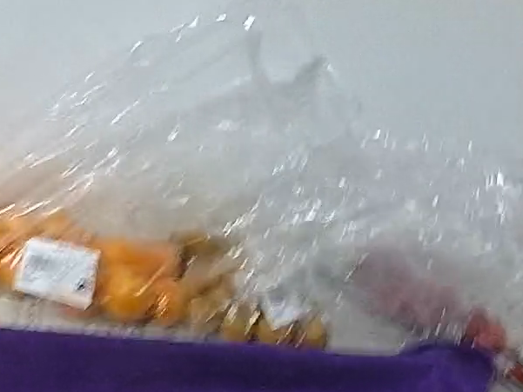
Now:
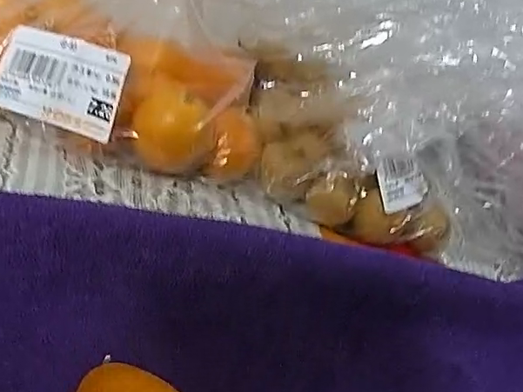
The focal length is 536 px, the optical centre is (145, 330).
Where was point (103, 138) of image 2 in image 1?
[85, 306]
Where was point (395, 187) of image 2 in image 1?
[278, 310]
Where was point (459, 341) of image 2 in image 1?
out of view
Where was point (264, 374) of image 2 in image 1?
out of view
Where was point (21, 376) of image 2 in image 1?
out of view
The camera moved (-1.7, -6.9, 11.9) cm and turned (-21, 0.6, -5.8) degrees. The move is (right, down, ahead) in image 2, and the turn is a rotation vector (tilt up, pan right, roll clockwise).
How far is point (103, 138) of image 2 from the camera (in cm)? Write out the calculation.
Match in image 1: (85, 306)
Lens distortion: too large to triangulate
Depth by eye ~ 19.9 cm
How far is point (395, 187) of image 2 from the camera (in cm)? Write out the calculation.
Match in image 1: (278, 310)
Lens distortion: too large to triangulate
Depth by eye ~ 21.8 cm
